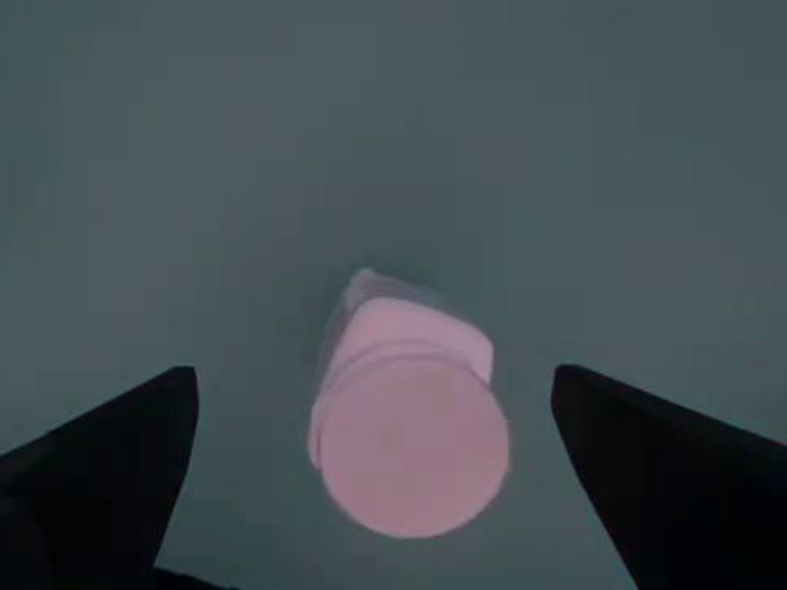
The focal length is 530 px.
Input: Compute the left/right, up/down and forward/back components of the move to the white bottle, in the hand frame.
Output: It's 0.004 m to the right, 0.001 m down and 0.019 m back.
